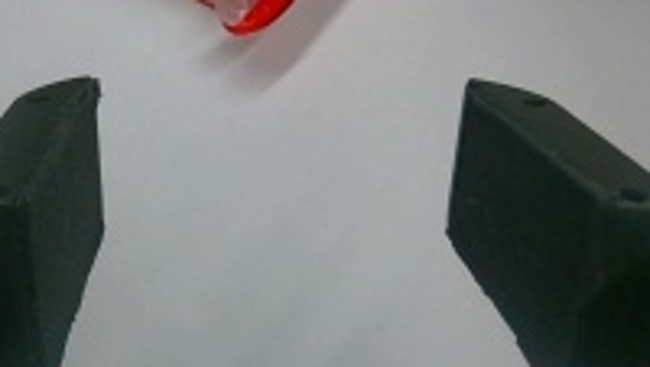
- the spot at pixel (583, 177) distance to camera: 84 millimeters
- depth reading for the spot at pixel (433, 151): 231 millimeters
- depth of the spot at pixel (157, 349): 172 millimeters
- 3D distance between the spot at pixel (157, 349) and the spot at pixel (479, 53): 161 millimeters
- farther one between the spot at pixel (424, 342) and the spot at pixel (479, 53): the spot at pixel (479, 53)
- 3D distance between the spot at pixel (573, 177) and the spot at pixel (424, 342): 113 millimeters
